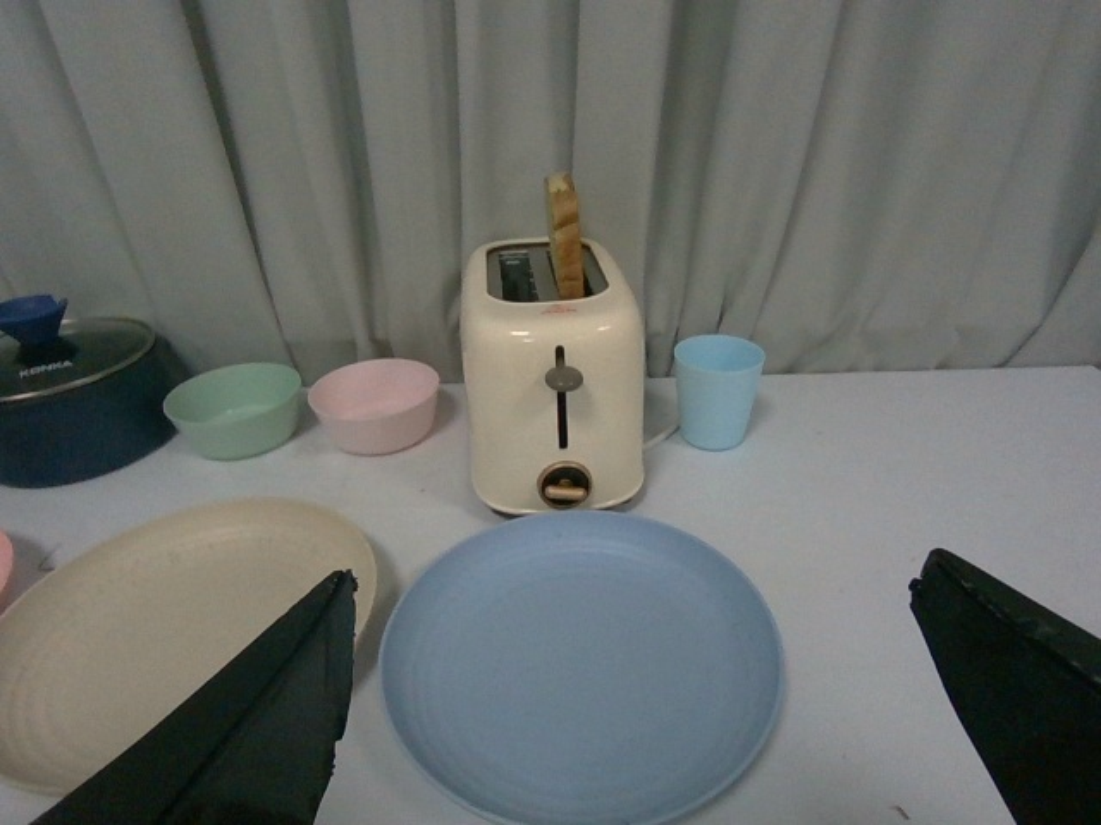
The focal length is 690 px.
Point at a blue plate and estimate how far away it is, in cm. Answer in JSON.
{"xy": [582, 660], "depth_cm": 40.2}
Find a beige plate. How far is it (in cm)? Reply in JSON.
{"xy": [164, 629], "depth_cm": 43.1}
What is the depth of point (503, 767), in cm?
34.7
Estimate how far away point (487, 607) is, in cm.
43.8
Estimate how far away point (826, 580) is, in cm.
46.6
